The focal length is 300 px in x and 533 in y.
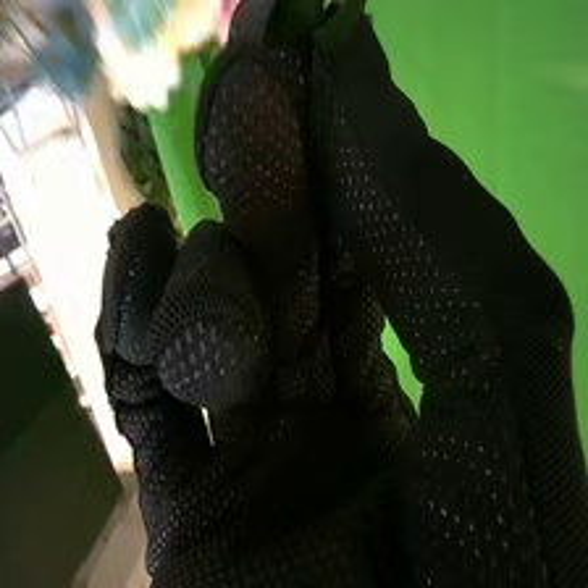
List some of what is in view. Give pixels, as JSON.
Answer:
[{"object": "flowers", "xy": [145, 53]}, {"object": "stem", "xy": [345, 11]}]

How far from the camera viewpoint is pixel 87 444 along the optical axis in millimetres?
666

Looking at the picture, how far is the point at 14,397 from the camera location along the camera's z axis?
555 mm

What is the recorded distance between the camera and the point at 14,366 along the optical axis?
1.842ft

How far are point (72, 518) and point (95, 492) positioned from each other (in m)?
0.055

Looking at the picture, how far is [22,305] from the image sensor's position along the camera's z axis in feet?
1.924

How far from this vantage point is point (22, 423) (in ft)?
1.835

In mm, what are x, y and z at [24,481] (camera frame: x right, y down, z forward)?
(-511, 201, 553)

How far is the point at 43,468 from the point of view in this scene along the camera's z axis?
581 millimetres

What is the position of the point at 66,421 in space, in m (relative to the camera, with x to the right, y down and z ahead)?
(-0.493, 0.156, 0.630)

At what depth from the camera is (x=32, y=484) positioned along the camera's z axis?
0.563 meters

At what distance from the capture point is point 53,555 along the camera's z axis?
58.3cm
